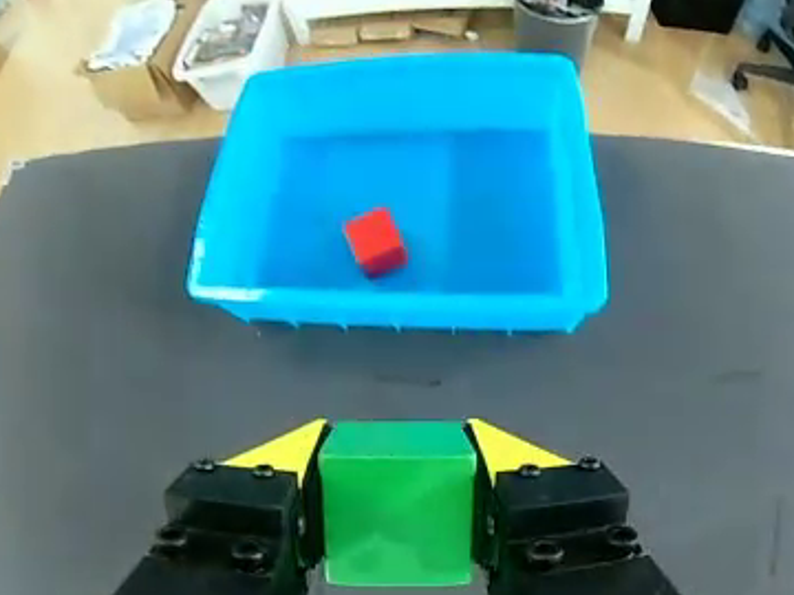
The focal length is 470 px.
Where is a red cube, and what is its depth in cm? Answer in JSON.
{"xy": [371, 234], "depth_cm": 27.9}
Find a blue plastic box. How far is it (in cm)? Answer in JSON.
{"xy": [470, 142], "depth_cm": 32.9}
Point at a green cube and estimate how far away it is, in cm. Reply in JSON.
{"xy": [395, 477], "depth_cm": 9.0}
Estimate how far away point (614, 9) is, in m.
1.195
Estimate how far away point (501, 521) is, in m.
0.073
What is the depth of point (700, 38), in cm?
127.2
